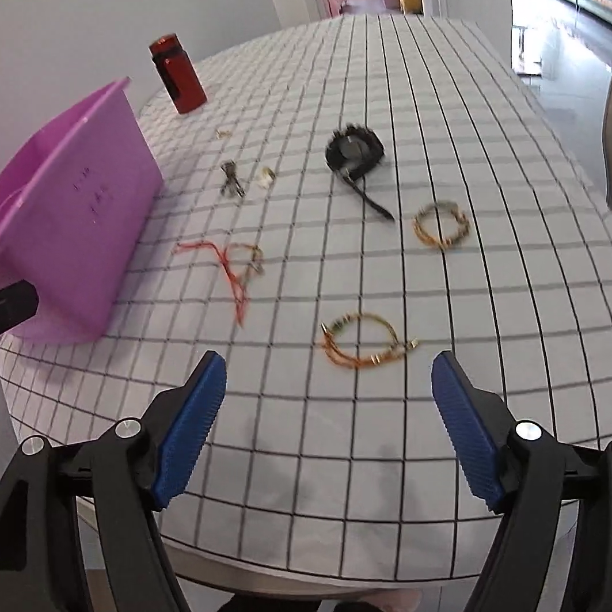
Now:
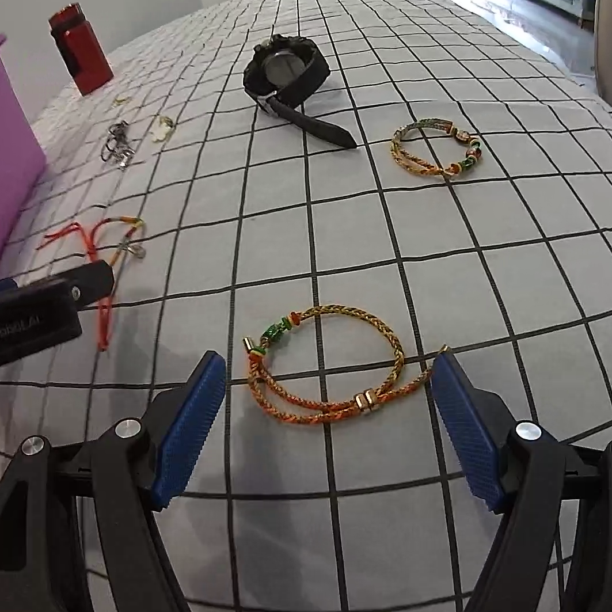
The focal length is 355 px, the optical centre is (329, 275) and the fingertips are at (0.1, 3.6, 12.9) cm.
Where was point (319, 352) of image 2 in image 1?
[358, 334]
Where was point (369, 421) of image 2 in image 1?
[376, 368]
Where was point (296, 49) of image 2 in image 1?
[363, 137]
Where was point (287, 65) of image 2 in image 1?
[357, 146]
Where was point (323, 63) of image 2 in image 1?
[380, 149]
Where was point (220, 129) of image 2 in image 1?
[309, 188]
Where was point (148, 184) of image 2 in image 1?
[261, 223]
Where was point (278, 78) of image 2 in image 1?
[350, 153]
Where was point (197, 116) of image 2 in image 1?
[291, 171]
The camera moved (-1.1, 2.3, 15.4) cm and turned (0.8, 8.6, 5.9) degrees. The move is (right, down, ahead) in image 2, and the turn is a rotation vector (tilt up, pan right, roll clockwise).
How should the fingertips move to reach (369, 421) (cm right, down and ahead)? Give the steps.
Same point in image 1: (376, 368)
Lens distortion: small
Corrected for the turn = (376, 368) rotated by (-0.8, -8.6, -5.9) degrees = (332, 370)
Disparity in y = 370 − 421 = -51 px
Pixels from centre = 370 − 275 = 95 px
Depth = (focal length × move down − pixels from centre × move ahead) ÷ disparity = (355 × 2.3 − 95 × 15.4) ÷ (-51) = (816.5 − 1463) ÷ (-51) = -646.5 ÷ (-51) = 12.7 cm
Right of the camera ≈ 1.5 cm
Down from the camera ≈ 5.5 cm
Offset = (right, down, depth) − fingertips = (1.5, 5.5, 12.7) − (0.1, 3.6, 12.9) = (1.4, 1.9, -0.2) cm
Is that point where the fingertips would close? maybe
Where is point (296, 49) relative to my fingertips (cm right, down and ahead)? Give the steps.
Same point in image 1: (363, 137)
Lens distortion: too large to triangulate
Estimated depth ≈ 23.7 cm
Right of the camera ≈ -2.5 cm
Down from the camera ≈ -17.7 cm
Offset = (right, down, depth) − fingertips = (-2.5, -17.7, 23.7) − (0.1, 3.6, 12.9) = (-2.6, -21.3, 10.8) cm
Is that point where the fingertips would close? no
